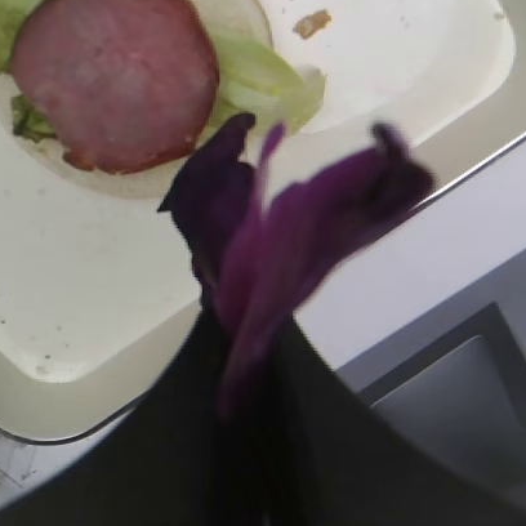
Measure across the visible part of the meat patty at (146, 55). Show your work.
True size ≈ 5.4 cm
Edge pixels: (49, 120), (200, 21)
Size in pixels = √((200 - 49)² + (120 - 21)²) = 181 px
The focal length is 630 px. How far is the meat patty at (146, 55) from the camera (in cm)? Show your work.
Depth = focal length × true size / size in pixels = 630 × 5.4 / 181 = 18.8 cm
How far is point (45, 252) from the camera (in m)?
0.24
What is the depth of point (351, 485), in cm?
6.3
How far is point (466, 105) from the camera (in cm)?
24.2
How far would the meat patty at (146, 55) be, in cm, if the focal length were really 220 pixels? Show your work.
Depth = focal length × true size / size in pixels = 220 × 5.4 / 181 = 6.6 cm
